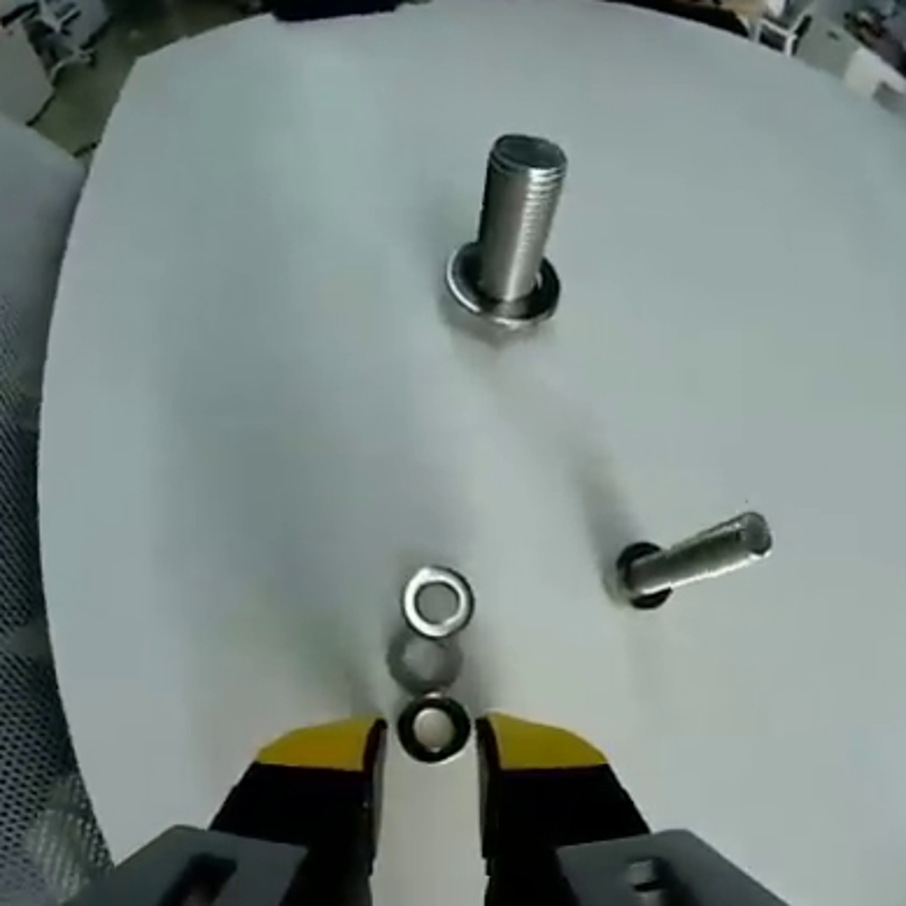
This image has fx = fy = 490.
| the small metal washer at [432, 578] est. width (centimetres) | 2 |
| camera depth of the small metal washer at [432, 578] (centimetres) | 13 |
